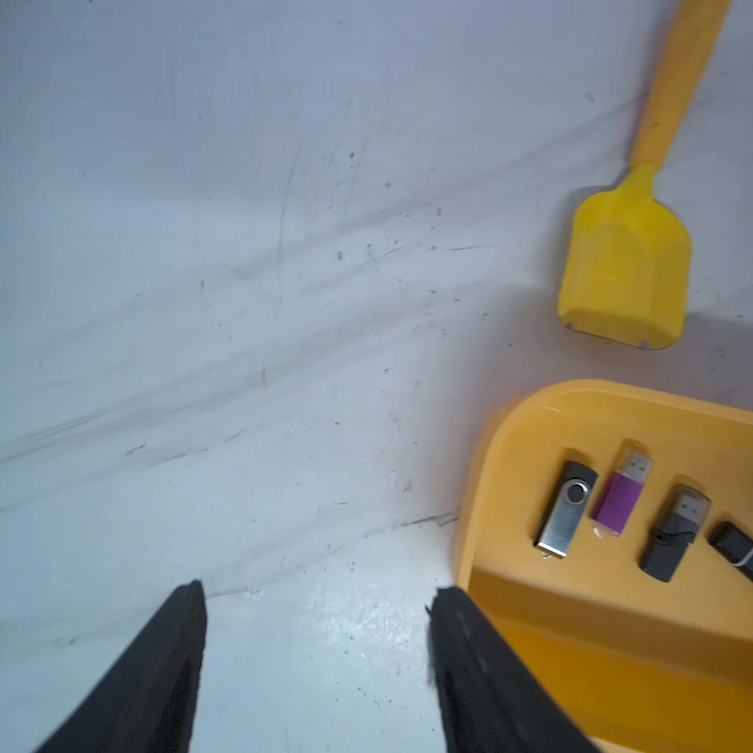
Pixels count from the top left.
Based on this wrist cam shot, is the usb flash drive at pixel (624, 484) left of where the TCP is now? no
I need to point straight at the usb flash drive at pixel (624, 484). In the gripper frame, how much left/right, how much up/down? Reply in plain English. In the gripper frame, pointing the fingers straight at the usb flash drive at pixel (624, 484) calls for a shift of 0.18 meters right and 0.08 meters down.
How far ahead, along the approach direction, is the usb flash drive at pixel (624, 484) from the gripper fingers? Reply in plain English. The forward distance from the fingertips along the gripper's axis to the usb flash drive at pixel (624, 484) is 0.14 meters.
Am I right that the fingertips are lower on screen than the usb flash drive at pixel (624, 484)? Yes.
